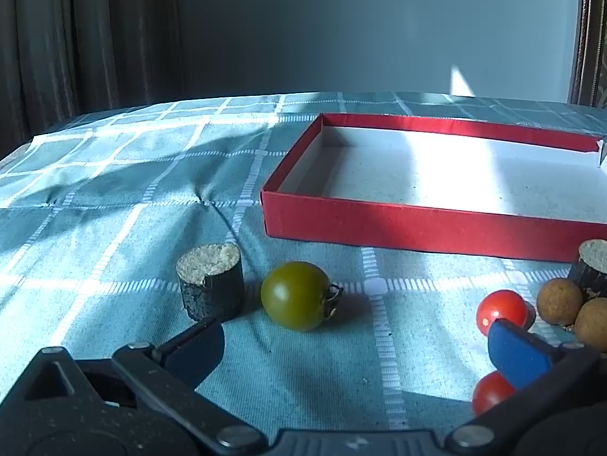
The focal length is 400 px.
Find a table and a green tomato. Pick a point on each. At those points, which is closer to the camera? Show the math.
Table: at (99, 184), depth ≈ 32.7 cm
Green tomato: at (297, 296), depth ≈ 18.1 cm
Depths: 18.1 < 32.7
Closer to the camera: green tomato
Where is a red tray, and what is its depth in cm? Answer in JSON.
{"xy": [476, 230], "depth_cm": 23.8}
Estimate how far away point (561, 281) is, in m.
0.195
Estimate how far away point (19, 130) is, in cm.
62.7
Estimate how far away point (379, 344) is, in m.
0.188
